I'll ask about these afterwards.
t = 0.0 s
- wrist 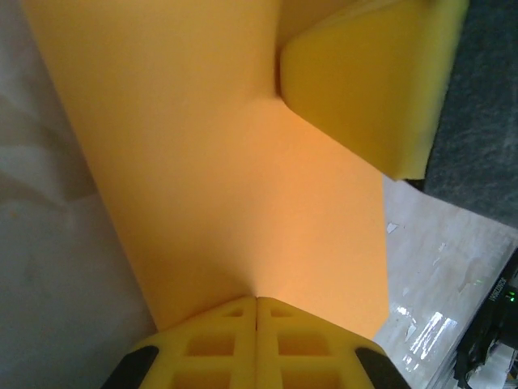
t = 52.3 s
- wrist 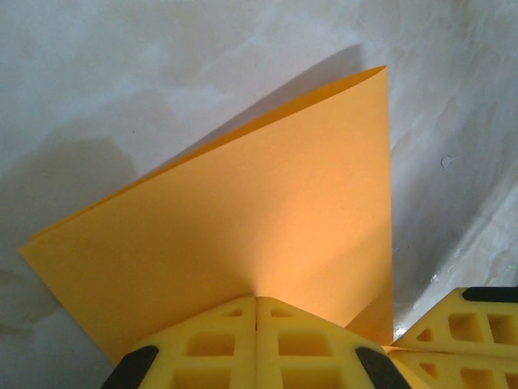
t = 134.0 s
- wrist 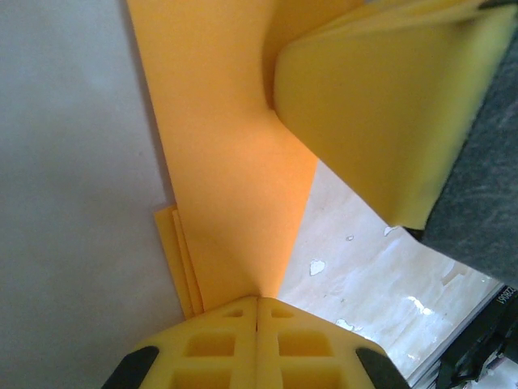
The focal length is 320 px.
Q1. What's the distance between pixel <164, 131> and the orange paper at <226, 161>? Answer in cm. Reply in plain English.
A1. distance from pixel <164, 131> to the orange paper at <226, 161> is roughly 1.5 centimeters

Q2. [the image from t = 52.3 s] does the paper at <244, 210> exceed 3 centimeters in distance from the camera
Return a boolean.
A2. true

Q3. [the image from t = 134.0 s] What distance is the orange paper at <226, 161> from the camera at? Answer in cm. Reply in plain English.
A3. The z-distance from the camera to the orange paper at <226, 161> is 7.0 centimeters.

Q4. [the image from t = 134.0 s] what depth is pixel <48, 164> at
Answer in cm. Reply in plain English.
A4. From the lens, pixel <48, 164> is about 5.2 centimeters away.

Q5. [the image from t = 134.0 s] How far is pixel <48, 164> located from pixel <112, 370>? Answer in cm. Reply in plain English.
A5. Measured in 3D, the distance from pixel <48, 164> to pixel <112, 370> is 5.1 centimeters.

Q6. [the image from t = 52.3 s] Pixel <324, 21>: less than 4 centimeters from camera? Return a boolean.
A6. false

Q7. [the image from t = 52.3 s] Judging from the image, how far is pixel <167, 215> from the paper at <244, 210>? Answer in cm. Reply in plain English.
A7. distance from pixel <167, 215> to the paper at <244, 210> is roughly 2.0 centimeters

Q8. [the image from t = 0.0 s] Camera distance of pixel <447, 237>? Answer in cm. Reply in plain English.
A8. Along the camera's viewing axis, pixel <447, 237> is 20.2 centimeters out.

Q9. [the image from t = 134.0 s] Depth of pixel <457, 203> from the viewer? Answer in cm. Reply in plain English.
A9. The estimated depth of pixel <457, 203> from the camera is 4.8 centimeters.

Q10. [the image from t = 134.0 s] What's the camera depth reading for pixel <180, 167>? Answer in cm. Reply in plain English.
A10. The distance from the camera to pixel <180, 167> is 6.5 centimeters.

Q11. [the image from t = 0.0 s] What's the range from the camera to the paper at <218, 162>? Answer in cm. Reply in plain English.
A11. The range from the camera to the paper at <218, 162> is 7.5 centimeters.

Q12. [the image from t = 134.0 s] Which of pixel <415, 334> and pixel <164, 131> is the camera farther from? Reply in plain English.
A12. Of the pair pixel <415, 334> and pixel <164, 131>, the one farther out is pixel <415, 334>.

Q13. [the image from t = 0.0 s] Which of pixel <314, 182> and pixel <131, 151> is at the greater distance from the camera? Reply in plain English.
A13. Of pixel <314, 182> and pixel <131, 151>, the more distant from the viewpoint is pixel <314, 182>.

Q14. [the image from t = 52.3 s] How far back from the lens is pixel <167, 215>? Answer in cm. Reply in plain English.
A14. The distance between the camera and pixel <167, 215> comes out to 6.9 centimeters.

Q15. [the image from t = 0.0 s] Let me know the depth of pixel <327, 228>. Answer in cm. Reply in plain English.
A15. Pixel <327, 228> appears at a camera distance of 11.1 centimeters.

